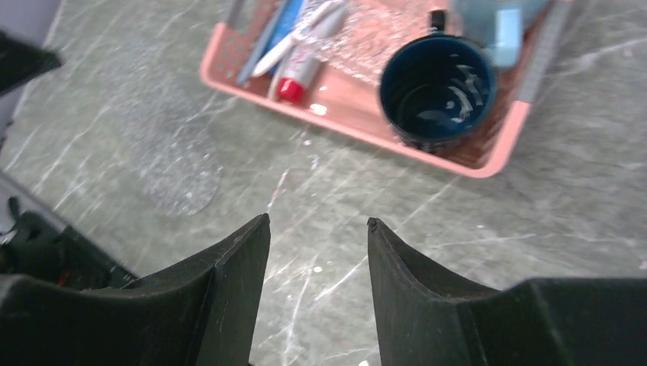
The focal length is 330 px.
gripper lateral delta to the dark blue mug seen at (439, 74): right 10.8 cm
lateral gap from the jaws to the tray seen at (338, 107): right 1.5 cm
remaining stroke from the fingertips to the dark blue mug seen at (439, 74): 19.5 cm
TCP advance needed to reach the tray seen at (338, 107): 22.2 cm
